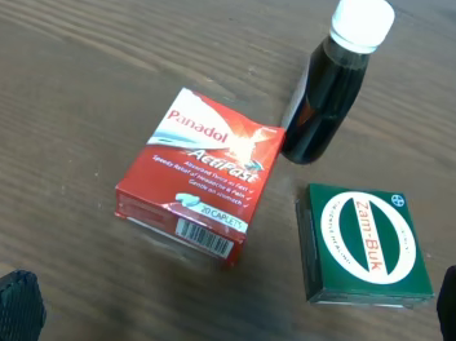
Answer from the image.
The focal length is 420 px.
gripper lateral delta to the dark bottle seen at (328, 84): 2.2 inches to the right
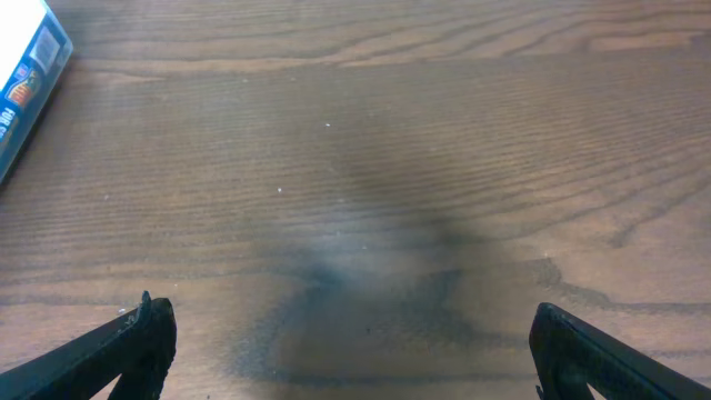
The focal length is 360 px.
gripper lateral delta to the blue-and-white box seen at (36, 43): 8.9 inches to the left
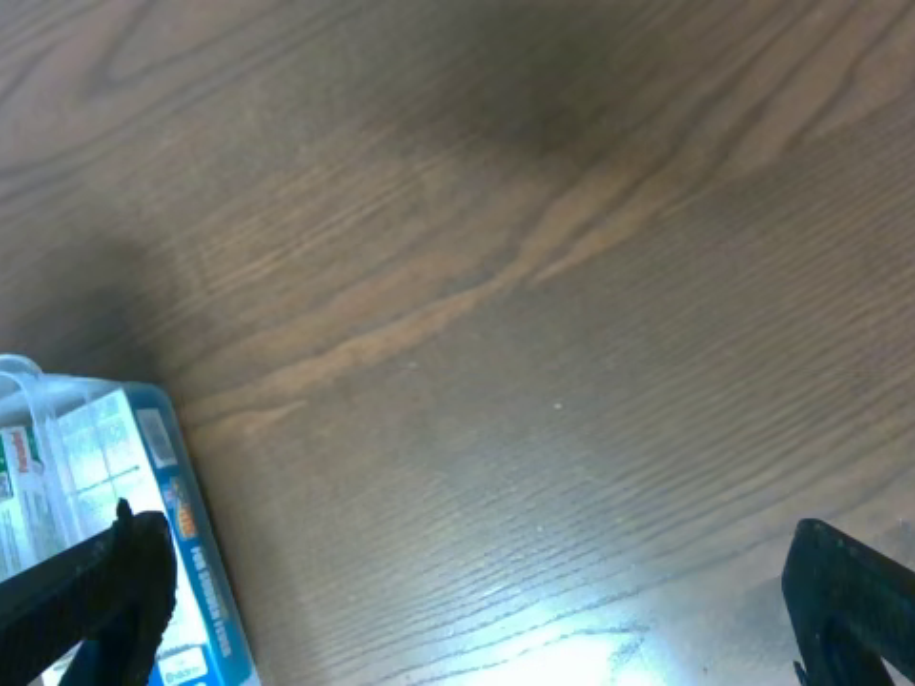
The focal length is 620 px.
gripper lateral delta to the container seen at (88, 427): 8.1 inches to the left
